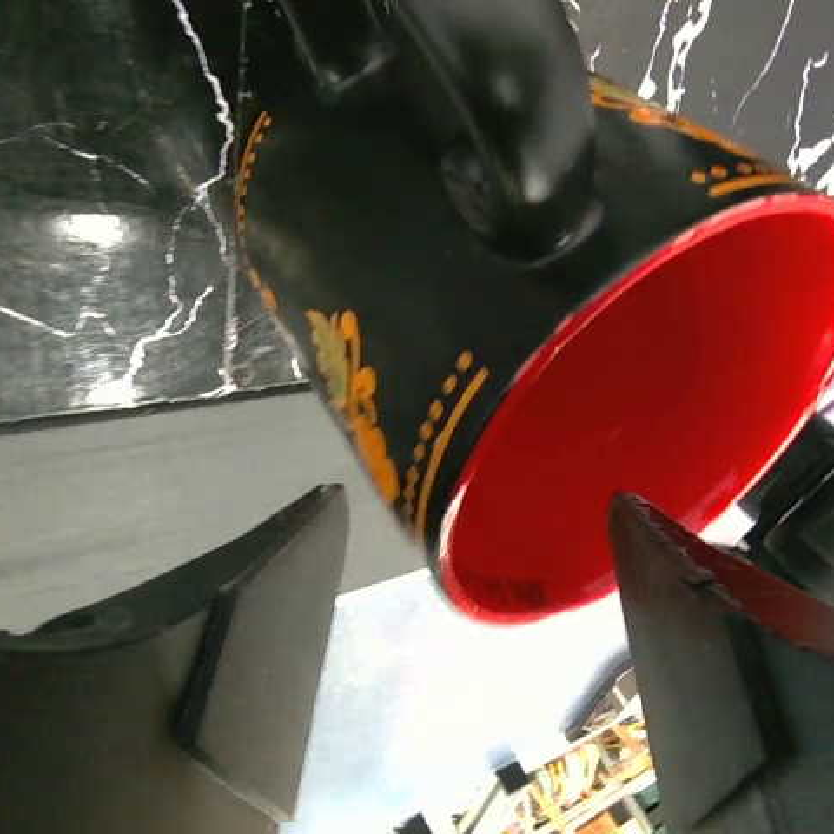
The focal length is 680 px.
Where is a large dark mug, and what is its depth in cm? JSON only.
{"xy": [555, 296], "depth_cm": 9.4}
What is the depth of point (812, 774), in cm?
6.2
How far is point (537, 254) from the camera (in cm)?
9.6
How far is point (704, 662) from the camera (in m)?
0.089
